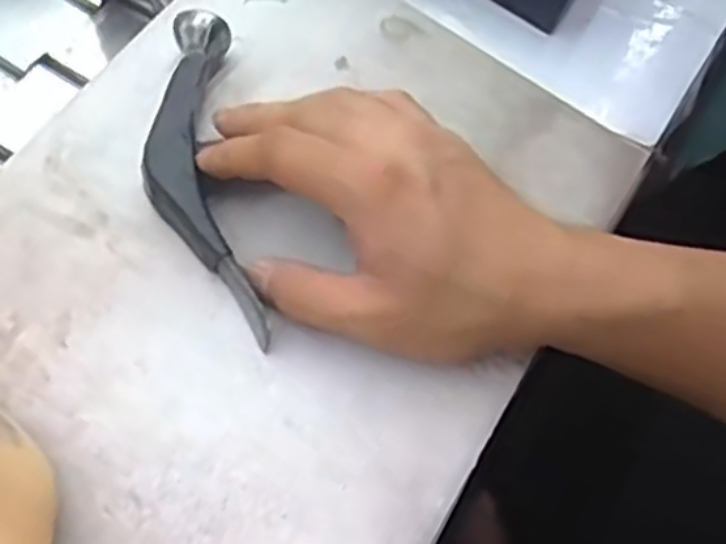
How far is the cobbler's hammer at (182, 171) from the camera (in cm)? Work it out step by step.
Opposite edges: (220, 17), (265, 352)
Real size across the line of sight ~ 15.2 cm
Size in pixels = sqrt((265 - 220)**2 + (352 - 17)**2) = 338 px
Focal length ~ 890 px
Depth = focal length * real size / size in pixels = 890 * 15.2 / 338 = 40.0 cm
